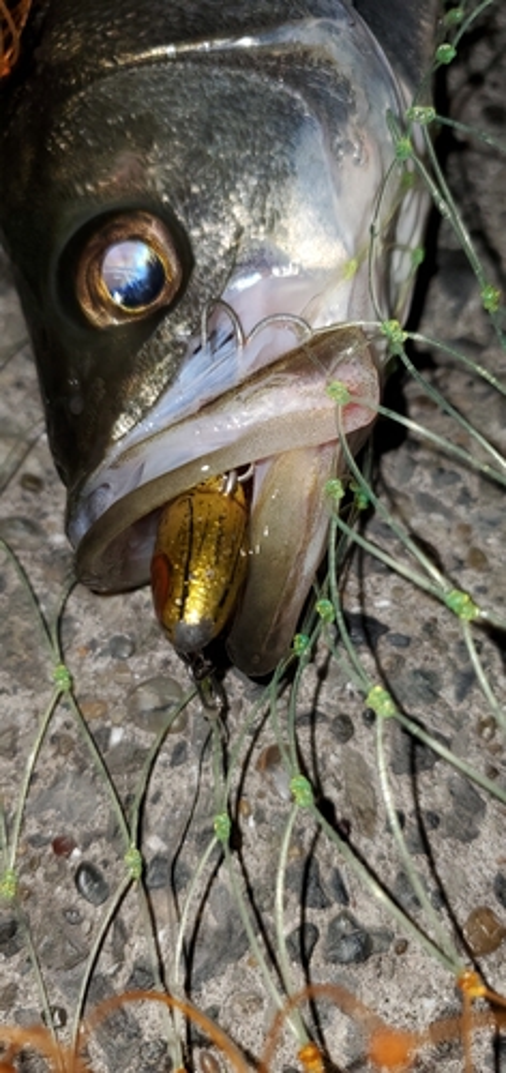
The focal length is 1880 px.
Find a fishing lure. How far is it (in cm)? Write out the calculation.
Location: (200, 561)
Opposite edges: (183, 653), (217, 477)
Size in the image = √((217 − 183)² + (653 − 477)²) = 179 px
Actual size ≈ 3.3 cm
Depth = focal length × actual size / size in the image = 1880 × 3.3 / 179 = 34.7 cm
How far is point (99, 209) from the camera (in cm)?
35.8
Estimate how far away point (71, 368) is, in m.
0.358
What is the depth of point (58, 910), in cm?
36.6
